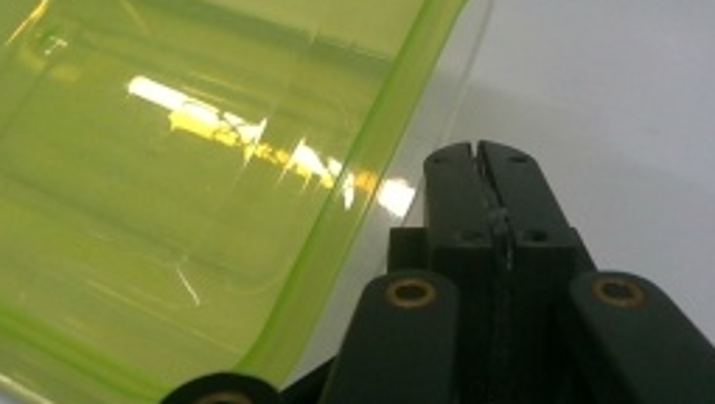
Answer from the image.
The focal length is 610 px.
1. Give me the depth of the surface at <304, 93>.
0.169 metres
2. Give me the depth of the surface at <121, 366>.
0.141 metres
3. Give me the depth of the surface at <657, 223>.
0.136 metres
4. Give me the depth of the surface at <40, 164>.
0.176 metres
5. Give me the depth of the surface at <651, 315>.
0.064 metres
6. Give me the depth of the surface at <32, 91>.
0.185 metres
